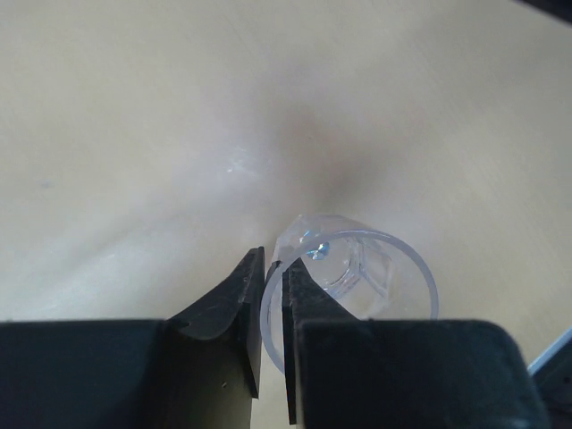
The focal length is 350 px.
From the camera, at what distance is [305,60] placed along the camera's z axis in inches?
10.12

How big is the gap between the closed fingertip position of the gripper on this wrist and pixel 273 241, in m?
0.099

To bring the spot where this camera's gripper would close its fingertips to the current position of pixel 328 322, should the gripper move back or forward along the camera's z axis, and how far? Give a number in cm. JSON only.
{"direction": "back", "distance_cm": 11.5}

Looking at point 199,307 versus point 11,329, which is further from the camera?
point 199,307

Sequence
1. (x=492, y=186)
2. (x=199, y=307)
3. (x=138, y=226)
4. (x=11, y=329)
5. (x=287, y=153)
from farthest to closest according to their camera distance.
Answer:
(x=492, y=186)
(x=287, y=153)
(x=138, y=226)
(x=199, y=307)
(x=11, y=329)

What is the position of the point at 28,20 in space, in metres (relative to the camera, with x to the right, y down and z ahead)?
(-0.164, -0.126, 0.219)

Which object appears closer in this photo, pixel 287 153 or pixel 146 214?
pixel 146 214

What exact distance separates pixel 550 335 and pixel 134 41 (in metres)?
0.401

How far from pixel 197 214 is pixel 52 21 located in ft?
0.504

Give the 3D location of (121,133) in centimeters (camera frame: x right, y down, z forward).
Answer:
(-11.0, -5.7, 22.9)

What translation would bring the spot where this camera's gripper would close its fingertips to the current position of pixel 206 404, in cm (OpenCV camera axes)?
(-0.7, 1.3, -9.5)

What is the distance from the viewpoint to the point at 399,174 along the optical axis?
0.890 feet

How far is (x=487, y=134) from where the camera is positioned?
290 millimetres

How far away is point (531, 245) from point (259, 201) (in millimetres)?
237

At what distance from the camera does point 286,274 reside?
0.113 m

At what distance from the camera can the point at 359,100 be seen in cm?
26.5

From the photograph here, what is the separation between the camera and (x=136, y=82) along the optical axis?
232 millimetres

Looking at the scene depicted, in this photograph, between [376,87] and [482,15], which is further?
[482,15]

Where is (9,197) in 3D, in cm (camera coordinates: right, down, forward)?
(-17.3, -1.3, 21.4)

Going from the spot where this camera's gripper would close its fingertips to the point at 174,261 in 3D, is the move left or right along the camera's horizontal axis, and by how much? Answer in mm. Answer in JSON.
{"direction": "left", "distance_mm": 70}

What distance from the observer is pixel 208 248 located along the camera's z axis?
9.41 inches

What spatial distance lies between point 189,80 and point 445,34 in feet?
0.688

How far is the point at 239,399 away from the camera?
7.0 centimetres

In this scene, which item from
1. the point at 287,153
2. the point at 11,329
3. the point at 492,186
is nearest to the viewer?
the point at 11,329

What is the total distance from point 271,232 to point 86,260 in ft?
0.399

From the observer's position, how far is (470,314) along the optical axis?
283 millimetres

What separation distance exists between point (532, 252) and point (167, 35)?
0.336 metres
